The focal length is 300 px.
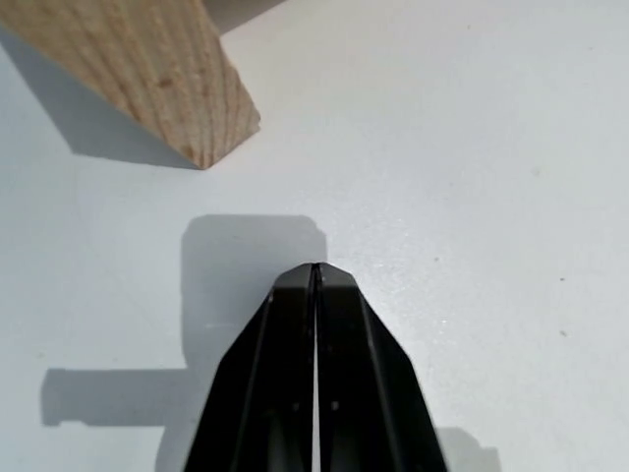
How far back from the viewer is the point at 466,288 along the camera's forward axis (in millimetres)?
106

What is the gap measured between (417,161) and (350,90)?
0.036m

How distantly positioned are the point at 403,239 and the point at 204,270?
71mm

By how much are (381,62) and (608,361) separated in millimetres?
137

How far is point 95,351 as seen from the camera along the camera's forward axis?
98 mm

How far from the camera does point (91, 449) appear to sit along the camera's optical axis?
3.71 inches

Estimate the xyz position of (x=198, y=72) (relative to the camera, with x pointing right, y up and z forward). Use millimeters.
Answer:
(-27, 42, 69)

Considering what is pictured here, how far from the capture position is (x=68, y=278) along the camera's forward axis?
0.328 feet

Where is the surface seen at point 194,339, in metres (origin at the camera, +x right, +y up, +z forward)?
(-0.040, -0.029, 0.100)

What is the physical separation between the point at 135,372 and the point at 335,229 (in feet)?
0.268

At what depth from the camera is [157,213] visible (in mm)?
104

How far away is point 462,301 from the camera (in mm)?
106

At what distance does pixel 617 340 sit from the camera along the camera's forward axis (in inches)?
4.19

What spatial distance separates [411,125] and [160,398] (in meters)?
0.129

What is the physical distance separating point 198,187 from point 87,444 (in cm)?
9.1

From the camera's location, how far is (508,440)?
10.1cm

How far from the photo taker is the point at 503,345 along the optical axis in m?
0.105

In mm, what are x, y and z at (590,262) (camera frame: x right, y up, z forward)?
(101, -3, 109)
